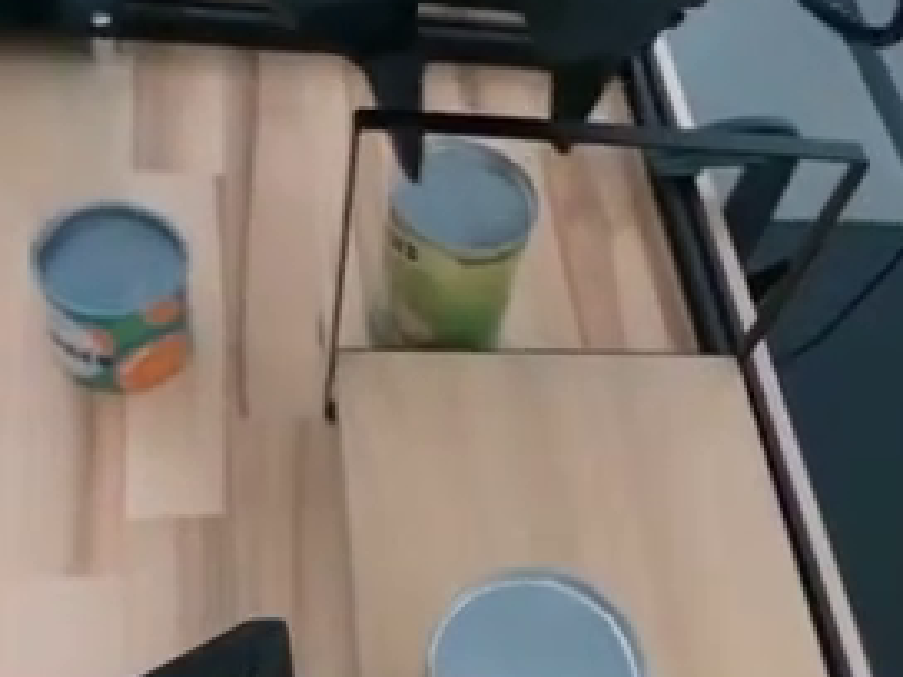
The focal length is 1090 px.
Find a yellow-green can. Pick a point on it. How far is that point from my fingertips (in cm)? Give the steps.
Where the fingertips would meet: pixel (677, 664), depth ≈ 10.9 cm
Yellow-green can: pixel (463, 214), depth ≈ 47.5 cm
Forward = object depth - fingertip depth = 47.5 - 10.9 = 36.6 cm
Right of the fingertips ≈ -5.8 cm
Down from the fingertips ≈ -13.4 cm
Distance = √(forward² + right² + down²) = √(36.6² + (-5.8)² + (-13.4)²) = 39.4 cm
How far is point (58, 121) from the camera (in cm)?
57.3
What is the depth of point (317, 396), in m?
0.53
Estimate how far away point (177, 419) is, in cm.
50.1
